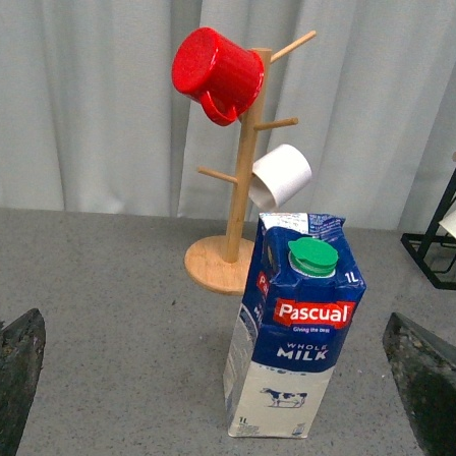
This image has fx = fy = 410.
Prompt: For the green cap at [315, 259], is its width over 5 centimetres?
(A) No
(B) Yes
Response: A

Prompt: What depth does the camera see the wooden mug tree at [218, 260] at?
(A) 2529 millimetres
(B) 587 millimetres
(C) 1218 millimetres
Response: B

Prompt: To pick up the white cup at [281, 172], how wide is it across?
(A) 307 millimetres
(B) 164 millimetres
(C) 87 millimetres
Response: C

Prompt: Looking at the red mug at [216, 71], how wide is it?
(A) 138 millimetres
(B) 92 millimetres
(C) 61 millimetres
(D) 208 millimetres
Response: B

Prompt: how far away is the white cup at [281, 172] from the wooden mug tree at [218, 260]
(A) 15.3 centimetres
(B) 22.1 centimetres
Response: A

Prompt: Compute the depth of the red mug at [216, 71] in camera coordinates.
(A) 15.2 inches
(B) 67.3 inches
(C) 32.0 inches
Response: A

